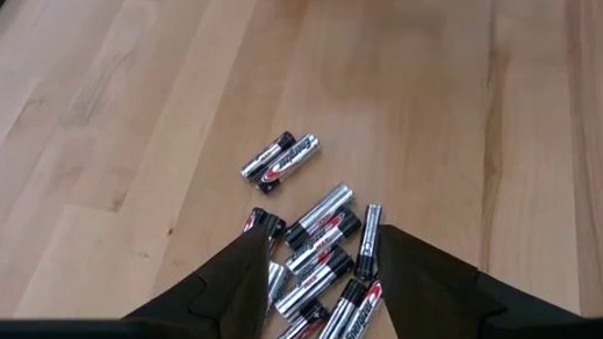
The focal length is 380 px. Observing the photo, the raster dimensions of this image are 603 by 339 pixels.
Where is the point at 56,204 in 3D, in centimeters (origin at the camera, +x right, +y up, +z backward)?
(-18.3, -2.6, -27.4)

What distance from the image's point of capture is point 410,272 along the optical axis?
3.30 inches

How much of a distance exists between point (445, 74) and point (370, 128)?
0.214ft

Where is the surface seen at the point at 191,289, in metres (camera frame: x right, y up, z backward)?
(-0.019, -0.021, -0.065)

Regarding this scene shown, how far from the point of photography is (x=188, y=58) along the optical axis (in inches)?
12.37

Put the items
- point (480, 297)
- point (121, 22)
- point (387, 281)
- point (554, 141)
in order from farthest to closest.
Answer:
point (121, 22) > point (554, 141) > point (387, 281) > point (480, 297)

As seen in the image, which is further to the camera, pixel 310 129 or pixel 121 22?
pixel 121 22

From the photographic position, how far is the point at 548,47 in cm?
25.5

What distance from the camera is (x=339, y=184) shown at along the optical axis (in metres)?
0.228

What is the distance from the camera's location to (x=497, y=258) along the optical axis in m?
0.203

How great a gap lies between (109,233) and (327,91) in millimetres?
182

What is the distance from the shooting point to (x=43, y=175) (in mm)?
288

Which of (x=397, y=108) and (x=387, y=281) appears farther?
(x=397, y=108)

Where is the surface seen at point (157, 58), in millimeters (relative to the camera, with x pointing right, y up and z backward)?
(-124, 95, -322)

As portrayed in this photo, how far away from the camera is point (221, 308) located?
5.9cm

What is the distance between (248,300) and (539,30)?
28.3cm

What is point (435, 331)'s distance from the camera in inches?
2.91

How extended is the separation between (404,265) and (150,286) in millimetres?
195

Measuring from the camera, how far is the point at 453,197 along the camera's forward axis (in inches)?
8.72

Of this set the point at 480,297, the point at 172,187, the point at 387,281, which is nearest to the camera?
the point at 480,297

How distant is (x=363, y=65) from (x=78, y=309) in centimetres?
25.4

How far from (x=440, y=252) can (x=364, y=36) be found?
0.234m

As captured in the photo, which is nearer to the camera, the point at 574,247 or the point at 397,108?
the point at 574,247
